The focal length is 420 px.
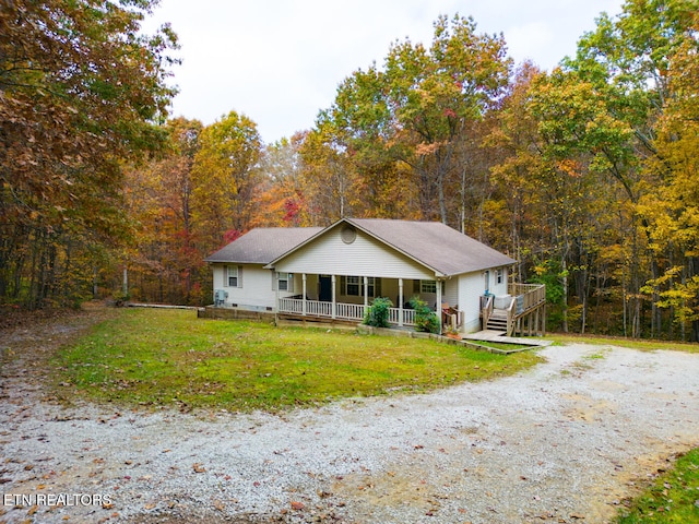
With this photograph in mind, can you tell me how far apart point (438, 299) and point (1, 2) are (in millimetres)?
15058

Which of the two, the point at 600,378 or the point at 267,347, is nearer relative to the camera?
the point at 600,378

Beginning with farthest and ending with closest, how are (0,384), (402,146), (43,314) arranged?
(402,146) > (43,314) > (0,384)

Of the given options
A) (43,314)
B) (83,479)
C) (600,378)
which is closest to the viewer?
(83,479)

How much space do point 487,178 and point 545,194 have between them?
4585 mm

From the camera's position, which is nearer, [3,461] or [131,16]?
[3,461]

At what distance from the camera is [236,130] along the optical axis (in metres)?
35.8

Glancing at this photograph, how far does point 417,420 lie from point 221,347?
824 cm

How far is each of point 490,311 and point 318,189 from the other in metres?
20.0

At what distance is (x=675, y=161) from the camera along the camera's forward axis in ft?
67.7

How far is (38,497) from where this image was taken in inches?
188

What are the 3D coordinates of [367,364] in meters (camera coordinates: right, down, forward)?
(0.51, 2.90, 11.92)

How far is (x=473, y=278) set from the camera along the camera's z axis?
19.6 metres

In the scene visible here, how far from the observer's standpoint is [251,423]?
731 centimetres

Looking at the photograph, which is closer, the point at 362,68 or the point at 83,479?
the point at 83,479

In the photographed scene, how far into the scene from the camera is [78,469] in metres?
5.44

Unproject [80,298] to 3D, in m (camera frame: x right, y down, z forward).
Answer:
(-14.81, 2.01, 23.09)

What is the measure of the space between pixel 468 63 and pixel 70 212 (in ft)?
88.1

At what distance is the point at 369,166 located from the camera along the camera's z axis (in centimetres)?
3516

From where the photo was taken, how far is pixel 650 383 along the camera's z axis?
415 inches

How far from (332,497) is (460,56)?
31.4m

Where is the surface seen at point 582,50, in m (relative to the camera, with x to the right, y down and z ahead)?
(13.09, -11.86, 23.56)

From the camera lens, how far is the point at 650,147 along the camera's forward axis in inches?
920
